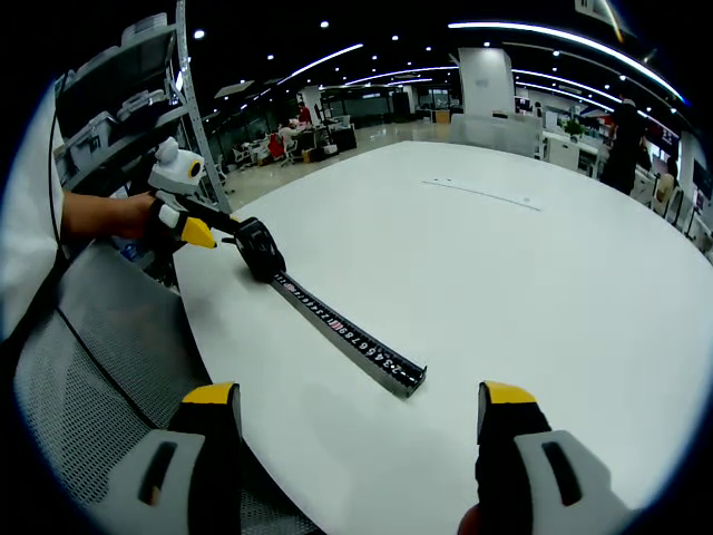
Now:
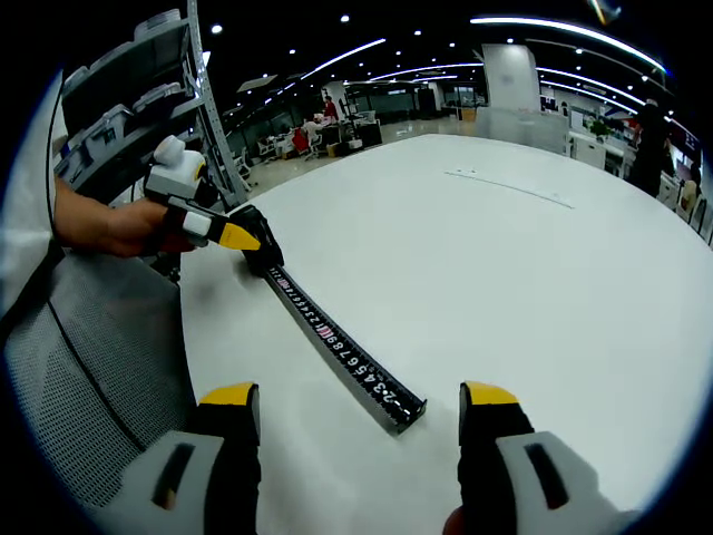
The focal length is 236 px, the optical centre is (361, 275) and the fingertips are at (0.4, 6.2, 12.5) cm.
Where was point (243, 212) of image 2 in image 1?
[248, 224]
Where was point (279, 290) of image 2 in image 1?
[286, 293]
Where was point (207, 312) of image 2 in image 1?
[216, 318]
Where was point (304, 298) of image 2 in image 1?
[312, 298]
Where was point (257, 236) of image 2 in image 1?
[263, 245]
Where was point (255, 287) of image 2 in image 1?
[261, 292]
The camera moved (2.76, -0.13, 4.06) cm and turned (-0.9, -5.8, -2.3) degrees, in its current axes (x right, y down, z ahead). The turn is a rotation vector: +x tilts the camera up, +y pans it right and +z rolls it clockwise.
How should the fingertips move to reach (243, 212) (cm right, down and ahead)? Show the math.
Same point in image 1: (248, 224)
Lens distortion: large, but it mostly cancels out here
Without the rotation = (248, 224) rotated by (0.9, 5.8, 2.3) degrees = (278, 218)
Shift in x = 278 - 243 = 35 px
Pixels from centre = 278 - 361 = -83 px
Depth = (focal length * move right - pixels from centre * move ahead) / shift = (236 * 2.76 - (-83) * 4.06) / 35 = (651.36 - (-336.98)) / 35 = 988.34 / 35 = 28.2 cm
Right of the camera ≈ -15.9 cm
Down from the camera ≈ -8.5 cm
From the fingertips = (right, down, depth) - fingertips = (-15.9, -8.5, 28.2) - (0.4, 6.2, 12.5) = (-16.3, -14.7, 15.7) cm
Would closing now pinch that exact spot? no
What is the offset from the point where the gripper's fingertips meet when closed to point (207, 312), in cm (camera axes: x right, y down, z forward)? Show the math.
Same point in image 1: (216, 318)
Lens distortion: too large to triangulate
Estimated depth ≈ 26.4 cm
Right of the camera ≈ -20.5 cm
Down from the camera ≈ 4.9 cm
From the fingertips = (right, down, depth) - fingertips = (-20.5, 4.9, 26.4) - (0.4, 6.2, 12.5) = (-20.9, -1.3, 13.9) cm
Would closing now pinch that exact spot? no
